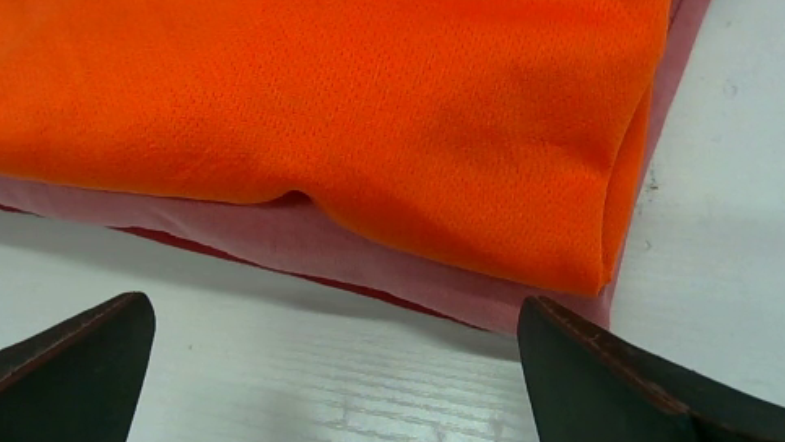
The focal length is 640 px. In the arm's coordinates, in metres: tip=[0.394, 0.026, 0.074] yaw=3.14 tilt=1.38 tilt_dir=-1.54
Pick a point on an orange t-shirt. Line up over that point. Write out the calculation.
Orange t-shirt: pixel (405, 30)
Going straight down, the gripper lands at: (371, 378)
Error right in the image ≈ 0.022 m
Error up in the image ≈ 0.055 m
Image right, in the arm's axes = (cos(yaw), sin(yaw)) = (cos(3.14), sin(3.14)) = (-1.000, 0.002)
Image up, in the arm's axes = (-sin(yaw), cos(yaw)) = (-0.002, -1.000)
Move = error right × image right + error up × image up = 0.022 × (-1.000, 0.002) + 0.055 × (-0.002, -1.000) = (-0.022, -0.055) m
Target = tip + move = (0.394, 0.026) + (-0.022, -0.055) = (0.372, -0.029) m
Length of the move = √((-0.022)² + (-0.055)²) = 0.059 m
Lined up to begin with (within 0.02 m)? 0.059 ≥ 0.02, so no
